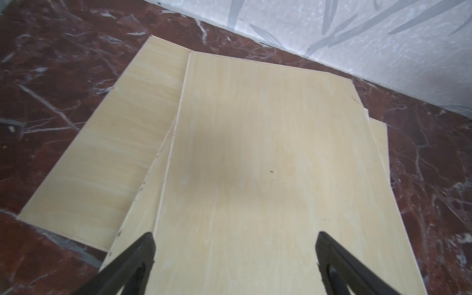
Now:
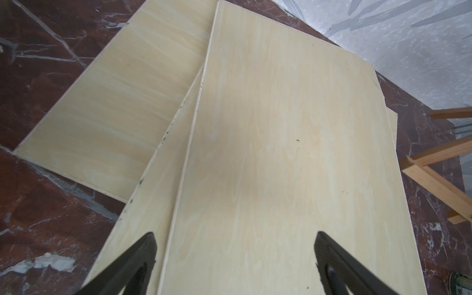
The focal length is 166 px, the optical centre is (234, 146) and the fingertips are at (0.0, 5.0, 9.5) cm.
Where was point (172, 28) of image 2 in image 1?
[151, 84]
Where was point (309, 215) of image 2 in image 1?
[287, 249]
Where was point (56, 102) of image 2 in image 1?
[54, 166]
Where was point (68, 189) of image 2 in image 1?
[63, 244]
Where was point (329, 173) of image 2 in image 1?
[308, 201]
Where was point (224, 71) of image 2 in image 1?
[195, 116]
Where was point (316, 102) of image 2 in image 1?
[290, 129]
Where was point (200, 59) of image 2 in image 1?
[176, 107]
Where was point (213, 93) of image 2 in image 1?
[185, 139]
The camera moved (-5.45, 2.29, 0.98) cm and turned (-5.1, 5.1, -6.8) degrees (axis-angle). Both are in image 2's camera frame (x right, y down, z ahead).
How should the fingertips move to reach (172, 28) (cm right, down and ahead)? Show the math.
Same point in image 1: (151, 84)
Lens distortion: small
Without the rotation = (151, 84) rotated by (5.1, -5.1, 6.8) degrees = (137, 52)
Shift in x = 137 - 172 = -35 px
Pixels from centre = 137 - 234 = -97 px
Depth = (focal length * move right - pixels from centre * move ahead) / shift = (166 * (-5.45) - (-97) * 0.98) / (-35) = (-904.7 - (-95.06)) / (-35) = -809.64 / (-35) = 23.1 cm
Right of the camera ≈ -8.7 cm
Down from the camera ≈ -15.5 cm
From the fingertips = (right, down, depth) - fingertips = (-8.7, -15.5, 23.1) - (0.0, 5.0, 9.5) = (-8.7, -20.5, 13.6) cm
Would closing now pinch that exact spot? no
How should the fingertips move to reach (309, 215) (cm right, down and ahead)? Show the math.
Same point in image 1: (287, 249)
Lens distortion: small
Without the rotation = (287, 249) rotated by (5.1, -5.1, 6.8) degrees = (258, 232)
Shift in x = 258 - 309 = -51 px
Pixels from centre = 258 - 234 = 24 px
Depth = (focal length * move right - pixels from centre * move ahead) / shift = (166 * (-5.45) - 24 * 0.98) / (-51) = (-904.7 - 23.52) / (-51) = -928.22 / (-51) = 18.2 cm
Right of the camera ≈ 8.2 cm
Down from the camera ≈ 7.0 cm
From the fingertips = (right, down, depth) - fingertips = (8.2, 7.0, 18.2) - (0.0, 5.0, 9.5) = (8.2, 2.0, 8.7) cm
Would closing now pinch that exact spot? no
